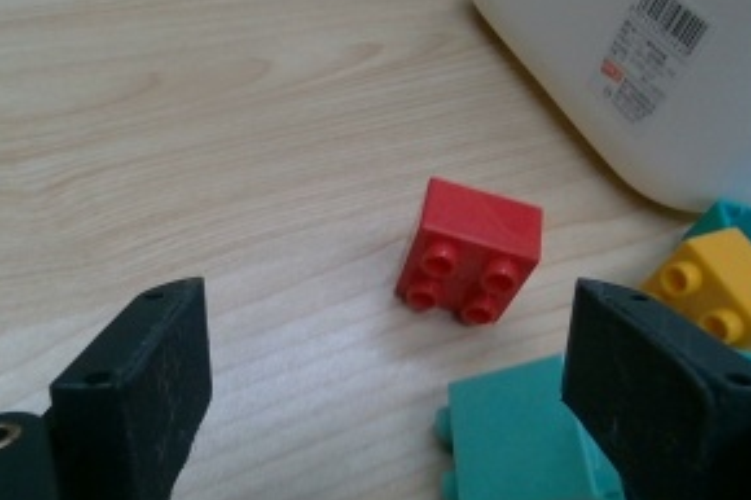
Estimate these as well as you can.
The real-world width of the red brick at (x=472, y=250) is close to 3.2 cm.
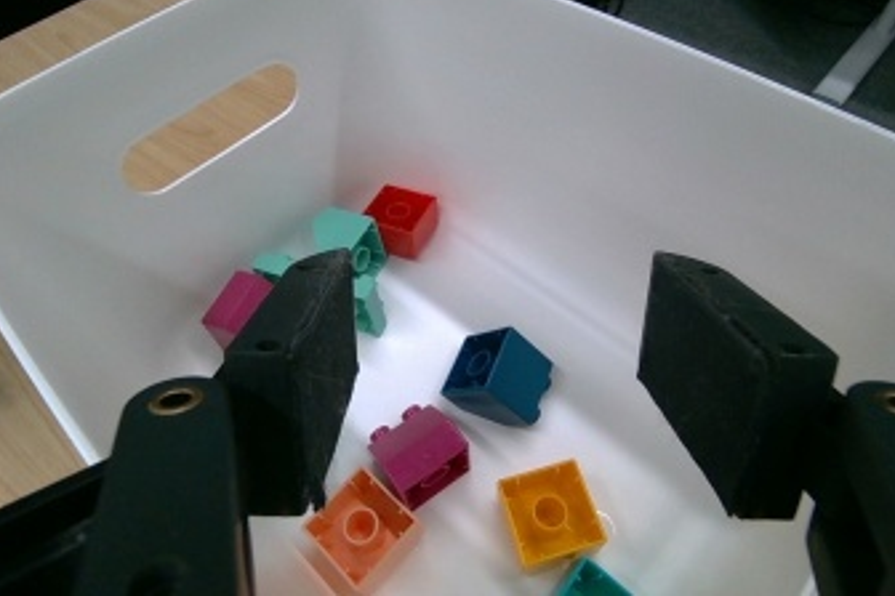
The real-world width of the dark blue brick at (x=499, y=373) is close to 4.2 cm.
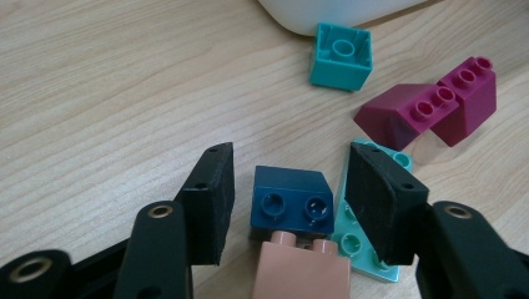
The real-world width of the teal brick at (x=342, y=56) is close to 3.4 cm.
